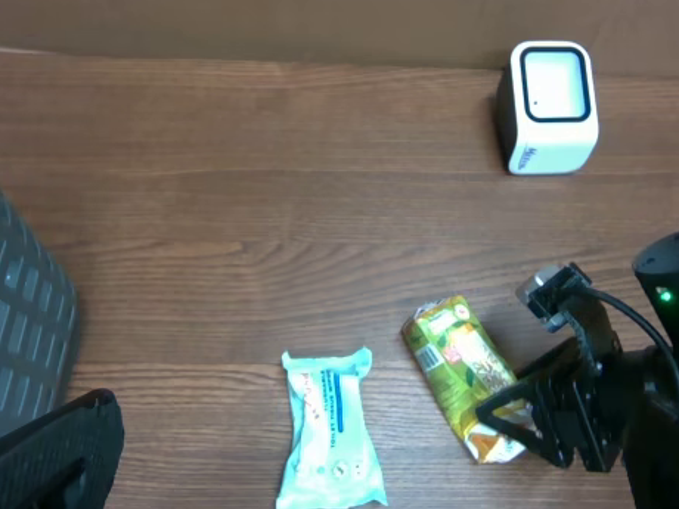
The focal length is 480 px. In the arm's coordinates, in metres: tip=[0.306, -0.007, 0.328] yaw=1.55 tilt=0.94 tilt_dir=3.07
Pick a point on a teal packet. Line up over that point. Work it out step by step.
Teal packet: pixel (331, 481)
Where the gripper would land: (331, 475)
Offset right in the image ≈ 0.000 m
Offset up in the image ≈ -0.004 m
Image right, in the arm's axes = (cos(yaw), sin(yaw)) = (cos(1.55), sin(1.55)) = (0.021, 1.000)
Image up, in the arm's axes = (-sin(yaw), cos(yaw)) = (-1.000, 0.021)
Move = offset right * image right + offset up * image up = 0.000 * (0.021, 1.000) + (-0.004) * (-1.000, 0.021) = (0.004, 0.000) m
New position = tip + move = (0.306, -0.007) + (0.004, 0.000) = (0.310, -0.007) m
Length of the move = sqrt(0.004^2 + 0.000^2) = 0.004 m
Lined up to begin with (within 0.02 m)? 0.004 < 0.02, so yes
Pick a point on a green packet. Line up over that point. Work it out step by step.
Green packet: pixel (467, 371)
Where the gripper would land: (331, 475)
Offset right in the image ≈ 0.108 m
Offset up in the image ≈ 0.079 m
Image right, in the arm's axes = (cos(yaw), sin(yaw)) = (cos(1.55), sin(1.55)) = (0.021, 1.000)
Image up, in the arm's axes = (-sin(yaw), cos(yaw)) = (-1.000, 0.021)
Move = offset right * image right + offset up * image up = 0.108 * (0.021, 1.000) + 0.079 * (-1.000, 0.021) = (-0.077, 0.110) m
New position = tip + move = (0.306, -0.007) + (-0.077, 0.110) = (0.229, 0.103) m
Length of the move = sqrt((-0.077)^2 + 0.110^2) = 0.134 m
Lined up to begin with (within 0.02 m)? 0.134 >= 0.02, so no
